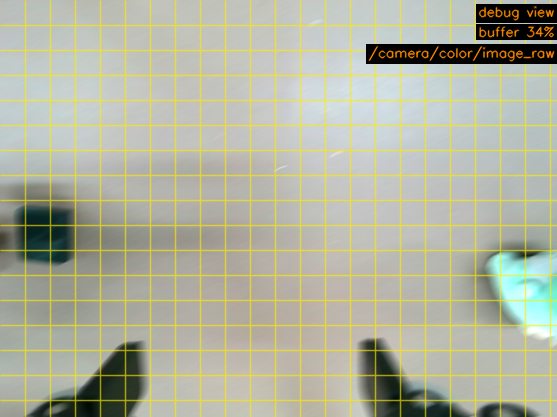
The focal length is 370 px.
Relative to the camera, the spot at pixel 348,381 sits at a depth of 0.614 metres.
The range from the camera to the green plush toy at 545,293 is 0.457 metres.
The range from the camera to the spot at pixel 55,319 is 0.602 metres.
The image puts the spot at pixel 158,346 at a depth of 0.608 metres.
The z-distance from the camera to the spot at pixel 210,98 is 0.521 metres.
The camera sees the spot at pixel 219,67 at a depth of 0.512 metres.
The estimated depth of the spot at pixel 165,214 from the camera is 0.559 metres.
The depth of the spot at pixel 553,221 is 0.546 metres.
